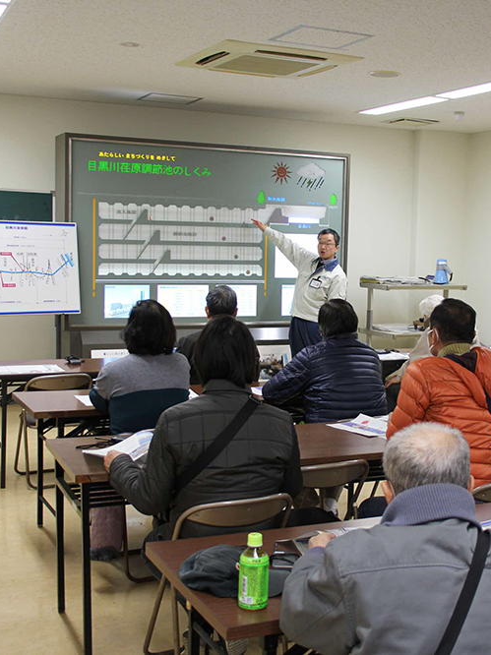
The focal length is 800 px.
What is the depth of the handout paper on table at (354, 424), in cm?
363.9
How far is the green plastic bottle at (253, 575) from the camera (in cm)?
175.7
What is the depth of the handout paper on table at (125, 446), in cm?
285.2
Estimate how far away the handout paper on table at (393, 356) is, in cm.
579.3
